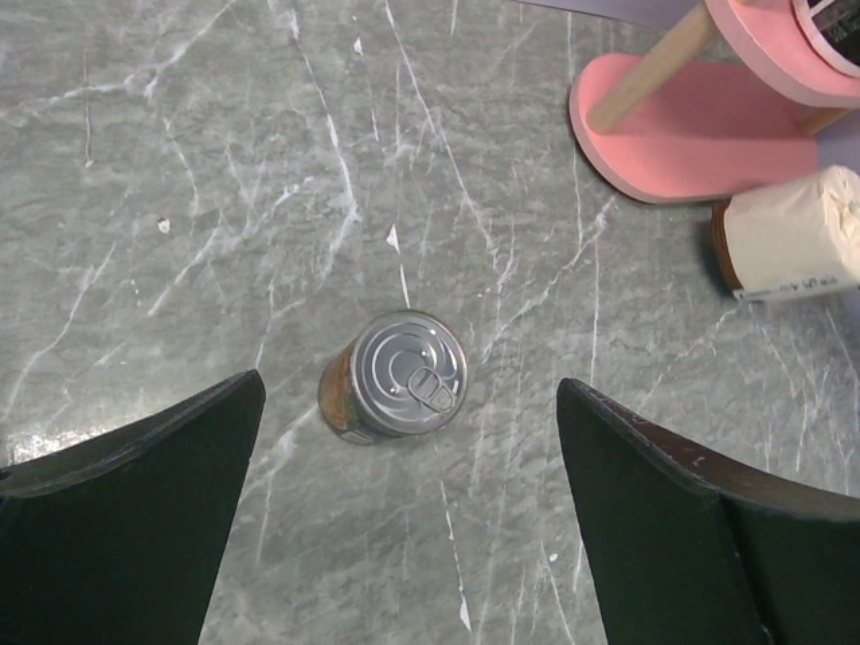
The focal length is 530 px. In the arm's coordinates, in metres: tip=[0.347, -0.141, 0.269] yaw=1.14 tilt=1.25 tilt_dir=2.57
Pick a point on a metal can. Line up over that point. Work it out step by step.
Metal can: pixel (395, 383)
Spot straight below the gripper: (285, 460)
Error right in the picture: about 0.045 m
Error up in the picture: about 0.037 m
Picture right, in the arm's axes = (cos(yaw), sin(yaw)) = (cos(1.14), sin(1.14)) = (0.418, 0.909)
Picture up, in the arm's axes = (-sin(yaw), cos(yaw)) = (-0.909, 0.418)
Move = error right * picture right + error up * picture up = 0.045 * (0.418, 0.909) + 0.037 * (-0.909, 0.418) = (-0.015, 0.056) m
Goal = tip + move = (0.347, -0.141) + (-0.015, 0.056) = (0.332, -0.085) m
Length of the move = sqrt((-0.015)^2 + 0.056^2) = 0.058 m
Already lined up (within 0.02 m)? 0.058 >= 0.02, so no
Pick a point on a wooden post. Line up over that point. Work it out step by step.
Wooden post: pixel (696, 30)
Spot straight below the gripper: (285, 460)
Error right in the picture: about 0.264 m
Error up in the picture: about 0.333 m
Picture right, in the arm's axes = (cos(yaw), sin(yaw)) = (cos(1.14), sin(1.14)) = (0.418, 0.909)
Picture up, in the arm's axes = (-sin(yaw), cos(yaw)) = (-0.909, 0.418)
Move = error right * picture right + error up * picture up = 0.264 * (0.418, 0.909) + 0.333 * (-0.909, 0.418) = (-0.192, 0.379) m
Goal = tip + move = (0.347, -0.141) + (-0.192, 0.379) = (0.155, 0.238) m
Length of the move = sqrt((-0.192)^2 + 0.379^2) = 0.425 m
Already lined up (within 0.02 m)? 0.425 >= 0.02, so no
